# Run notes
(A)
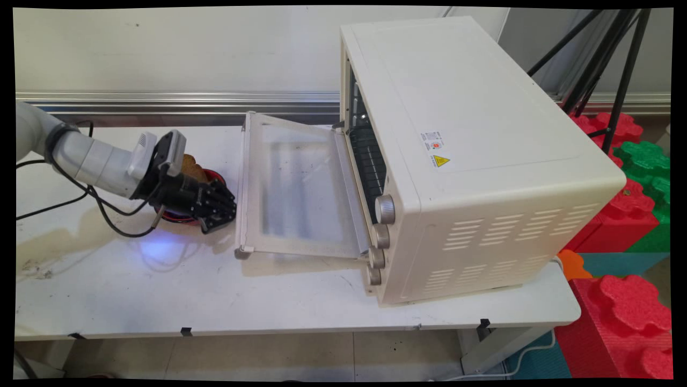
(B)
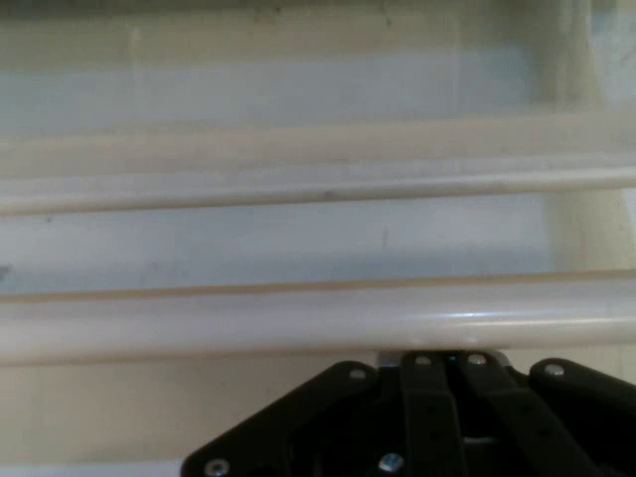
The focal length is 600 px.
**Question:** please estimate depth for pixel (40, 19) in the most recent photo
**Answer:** 378 mm from the camera.

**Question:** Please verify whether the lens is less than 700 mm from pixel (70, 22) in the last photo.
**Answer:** yes

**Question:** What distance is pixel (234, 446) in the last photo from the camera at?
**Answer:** Its depth is about 105 mm.

